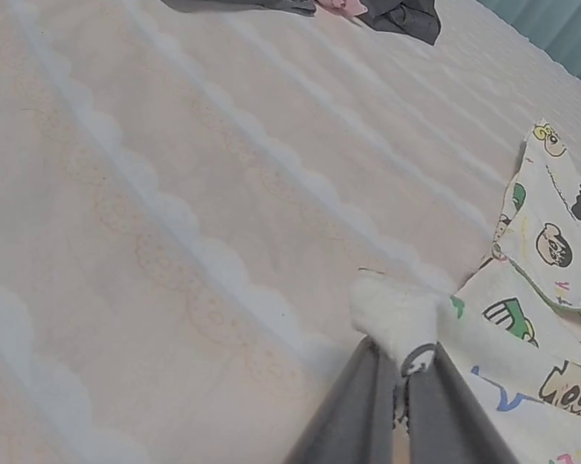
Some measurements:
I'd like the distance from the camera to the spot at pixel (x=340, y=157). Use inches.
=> About 9.2in.
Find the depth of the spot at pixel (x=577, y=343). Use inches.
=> The spot at pixel (x=577, y=343) sits about 6.7in away.
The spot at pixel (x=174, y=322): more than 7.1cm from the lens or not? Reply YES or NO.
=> YES
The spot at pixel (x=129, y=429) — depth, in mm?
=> 117mm.
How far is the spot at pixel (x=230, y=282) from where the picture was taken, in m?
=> That's 0.160m.
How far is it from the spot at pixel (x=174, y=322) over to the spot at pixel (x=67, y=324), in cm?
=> Around 3.7cm, point to point.
